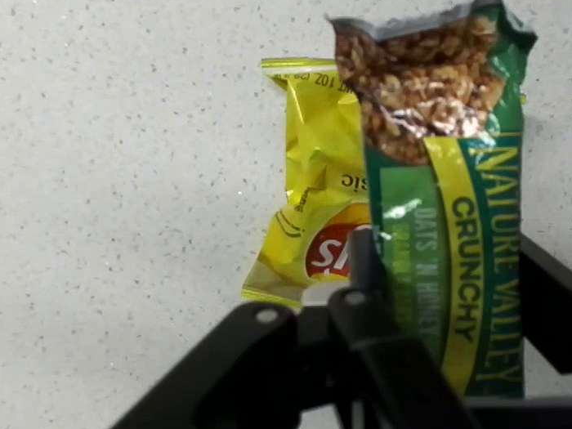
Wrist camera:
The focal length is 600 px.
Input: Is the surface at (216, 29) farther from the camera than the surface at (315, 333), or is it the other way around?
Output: The surface at (216, 29).
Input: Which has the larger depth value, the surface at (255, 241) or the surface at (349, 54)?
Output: The surface at (255, 241).
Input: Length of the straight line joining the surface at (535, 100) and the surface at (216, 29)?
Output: Approx. 17.9 centimeters.
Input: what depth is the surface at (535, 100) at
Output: Approx. 31.9 centimeters.
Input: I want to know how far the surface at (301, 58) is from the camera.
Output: Approx. 32.8 centimeters.
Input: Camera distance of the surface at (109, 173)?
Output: Approx. 35.9 centimeters.
